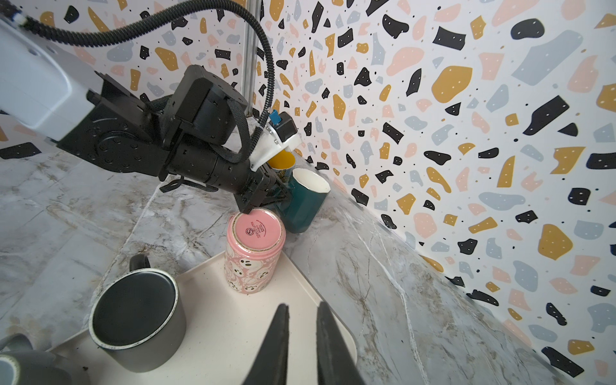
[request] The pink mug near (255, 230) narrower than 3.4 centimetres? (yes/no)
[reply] No
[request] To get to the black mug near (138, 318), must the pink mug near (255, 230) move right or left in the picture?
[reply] left
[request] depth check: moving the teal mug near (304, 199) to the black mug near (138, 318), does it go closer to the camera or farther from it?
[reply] closer
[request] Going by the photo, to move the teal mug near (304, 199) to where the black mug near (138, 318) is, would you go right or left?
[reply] left
